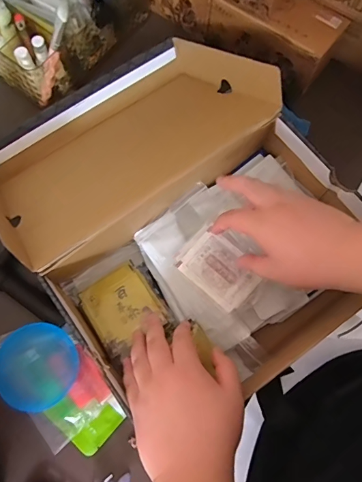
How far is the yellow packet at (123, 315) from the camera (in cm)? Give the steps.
Endpoints: (81, 292), (127, 350)
Physical size ≈ 8.0 cm
Size in the image = √((127 - 81)² + (350 - 292)²) = 74 px
Focal length ≈ 400 px
Depth = focal length · physical size / size in the image = 400 · 8.0 / 74 = 43.2 cm
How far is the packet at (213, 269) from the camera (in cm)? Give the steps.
Endpoints: (193, 236), (254, 290)
Physical size ≈ 8.7 cm
Size in the image = √((254 - 193)² + (290 - 236)²) = 81 px
Depth = focal length · physical size / size in the image = 400 · 8.7 / 81 = 43.0 cm
